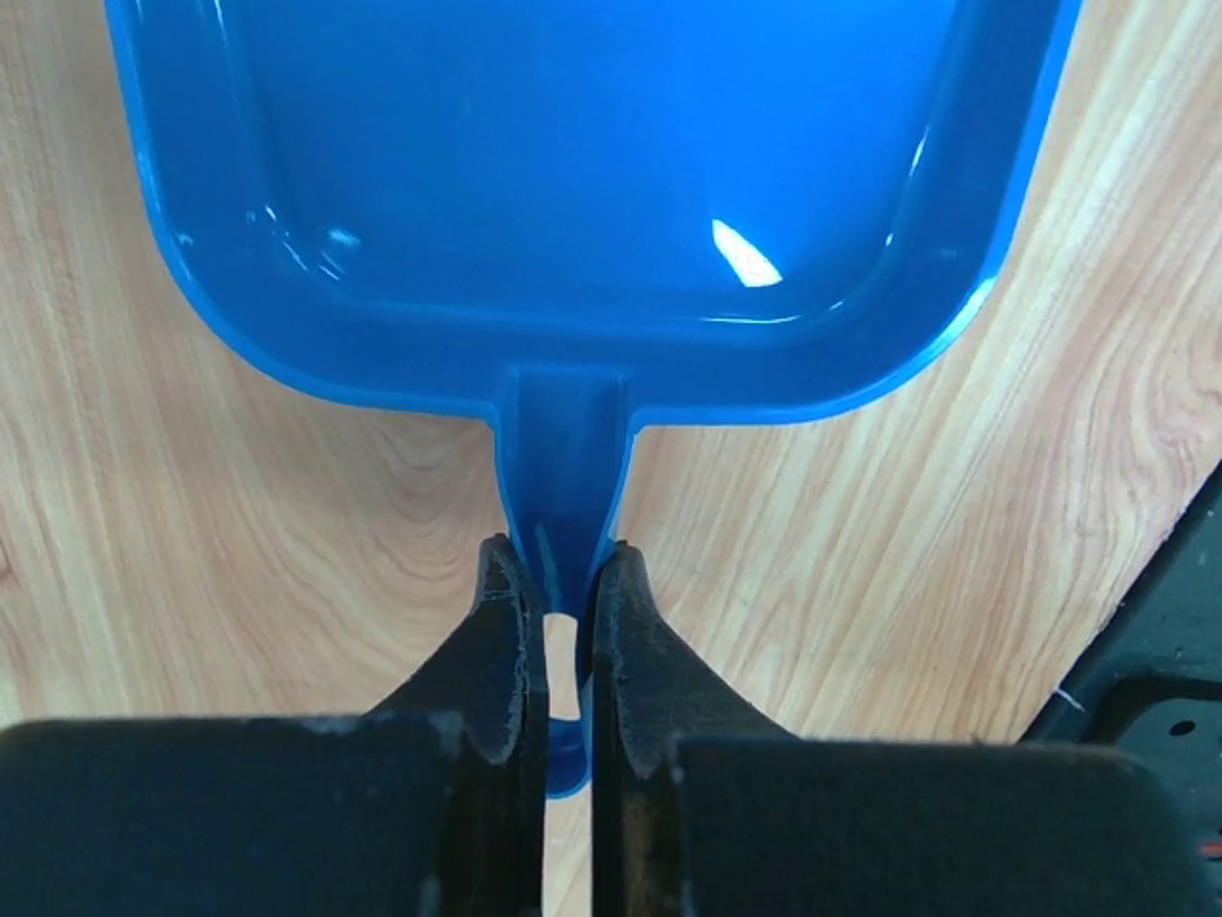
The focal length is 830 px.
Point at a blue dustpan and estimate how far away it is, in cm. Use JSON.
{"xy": [575, 220], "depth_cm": 13.5}
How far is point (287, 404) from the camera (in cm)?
15.8
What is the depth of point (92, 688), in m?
0.201
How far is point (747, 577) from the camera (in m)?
0.188
